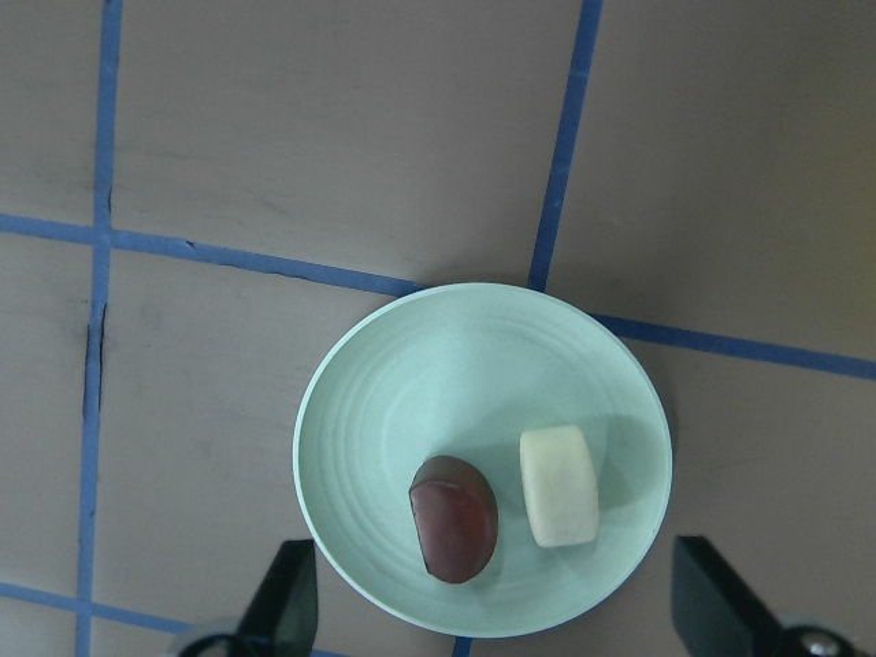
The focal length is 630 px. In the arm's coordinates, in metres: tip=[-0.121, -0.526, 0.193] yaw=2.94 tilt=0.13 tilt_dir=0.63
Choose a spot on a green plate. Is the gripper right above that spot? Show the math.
Green plate: pixel (457, 368)
Going straight down, the gripper lands at: (494, 366)
Gap right in the image ~ -0.020 m
Gap up in the image ~ -0.001 m
Image right, in the arm's axes = (cos(yaw), sin(yaw)) = (cos(2.94), sin(2.94)) = (-0.980, 0.200)
Image up, in the arm's axes = (-sin(yaw), cos(yaw)) = (-0.200, -0.980)
Move = gap right * image right + gap up * image up = -0.020 * (-0.980, 0.200) + (-0.001) * (-0.200, -0.980) = (0.020, -0.003) m
Goal = tip + move = (-0.121, -0.526) + (0.020, -0.003) = (-0.101, -0.529) m
Distance to move = sqrt(0.020**2 + (-0.003)**2) = 0.02022 m
Lined up (within 0.02 m)? 0.02022 >= 0.02, so no
